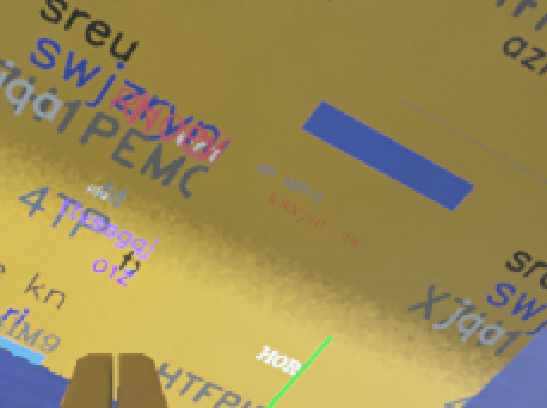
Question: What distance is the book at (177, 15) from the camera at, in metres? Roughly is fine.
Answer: 0.11

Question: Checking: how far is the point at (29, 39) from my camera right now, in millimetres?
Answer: 109

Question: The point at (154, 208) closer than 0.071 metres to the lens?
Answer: no

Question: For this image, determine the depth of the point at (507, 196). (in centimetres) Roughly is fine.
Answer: 13

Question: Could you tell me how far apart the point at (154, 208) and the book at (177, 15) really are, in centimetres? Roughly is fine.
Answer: 3

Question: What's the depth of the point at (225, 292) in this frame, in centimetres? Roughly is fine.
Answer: 13

